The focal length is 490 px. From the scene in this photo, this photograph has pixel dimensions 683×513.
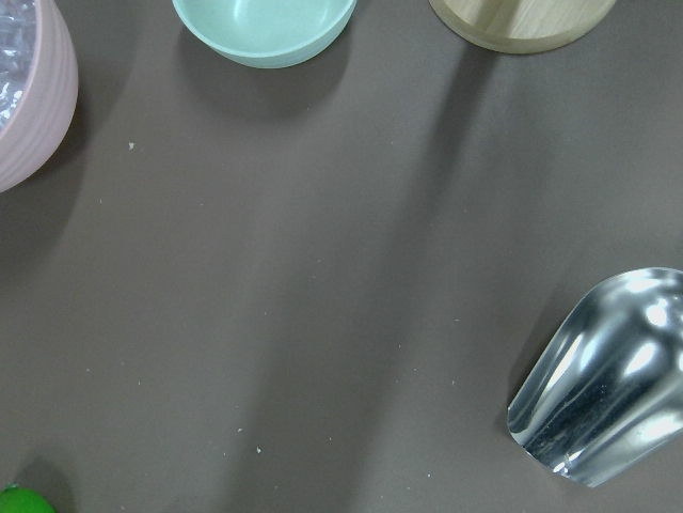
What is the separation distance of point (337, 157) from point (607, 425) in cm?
25.5

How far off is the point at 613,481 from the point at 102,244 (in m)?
0.395

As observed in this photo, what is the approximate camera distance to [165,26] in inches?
15.42

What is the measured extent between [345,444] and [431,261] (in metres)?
0.141

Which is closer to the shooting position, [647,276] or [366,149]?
[647,276]

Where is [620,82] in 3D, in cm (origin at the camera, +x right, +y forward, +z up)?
(19.8, 35.1, 12.3)

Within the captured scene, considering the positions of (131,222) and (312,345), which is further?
(131,222)

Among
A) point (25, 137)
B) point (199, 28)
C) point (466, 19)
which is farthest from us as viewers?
point (466, 19)

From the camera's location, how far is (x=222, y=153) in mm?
375

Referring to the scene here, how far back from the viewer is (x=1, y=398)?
370 millimetres

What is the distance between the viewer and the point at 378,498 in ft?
1.101

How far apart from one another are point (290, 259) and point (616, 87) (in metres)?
0.263

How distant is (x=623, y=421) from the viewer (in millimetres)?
310

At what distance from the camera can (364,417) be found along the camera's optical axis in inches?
13.48

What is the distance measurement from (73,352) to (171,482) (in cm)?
12.1

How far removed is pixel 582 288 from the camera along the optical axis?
338 millimetres

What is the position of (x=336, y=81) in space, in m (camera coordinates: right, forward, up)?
(-0.005, 0.372, 0.131)

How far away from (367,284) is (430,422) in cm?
10.3

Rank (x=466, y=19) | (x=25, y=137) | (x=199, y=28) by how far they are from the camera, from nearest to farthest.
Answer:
(x=25, y=137)
(x=199, y=28)
(x=466, y=19)

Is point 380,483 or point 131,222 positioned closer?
point 380,483

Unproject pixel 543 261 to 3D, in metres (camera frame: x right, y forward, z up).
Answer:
(0.139, 0.342, -0.004)

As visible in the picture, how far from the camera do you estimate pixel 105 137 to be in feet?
1.265

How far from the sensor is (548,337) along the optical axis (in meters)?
0.337
